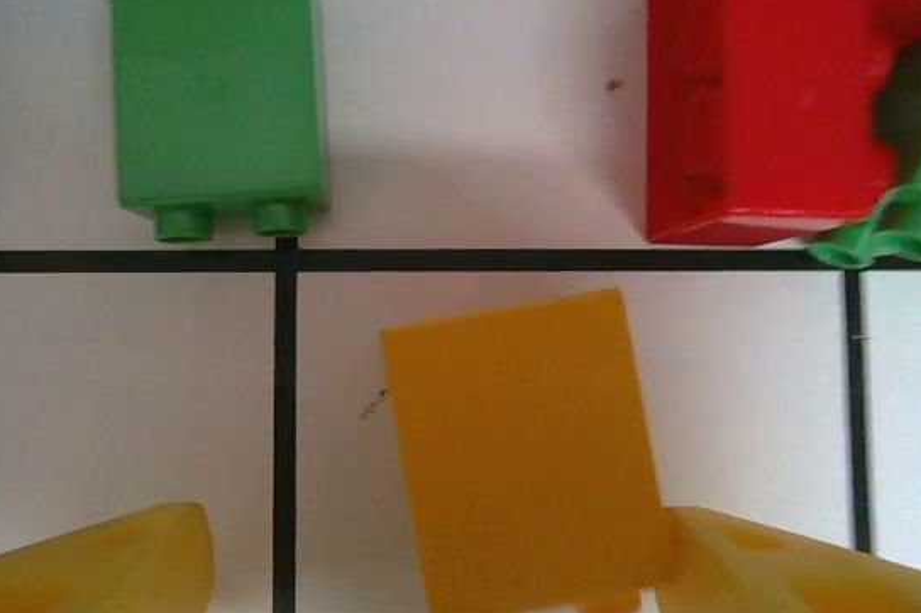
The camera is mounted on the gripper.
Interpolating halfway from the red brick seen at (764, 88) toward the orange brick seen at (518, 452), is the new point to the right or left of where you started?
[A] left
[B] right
[A] left

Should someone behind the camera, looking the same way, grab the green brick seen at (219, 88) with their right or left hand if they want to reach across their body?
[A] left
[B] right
[B] right

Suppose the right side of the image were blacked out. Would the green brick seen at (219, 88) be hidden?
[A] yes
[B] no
[B] no

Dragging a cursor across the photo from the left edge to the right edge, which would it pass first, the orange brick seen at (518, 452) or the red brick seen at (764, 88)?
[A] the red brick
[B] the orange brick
[B] the orange brick

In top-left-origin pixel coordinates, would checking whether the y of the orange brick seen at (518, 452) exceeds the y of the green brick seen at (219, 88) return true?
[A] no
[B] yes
[B] yes

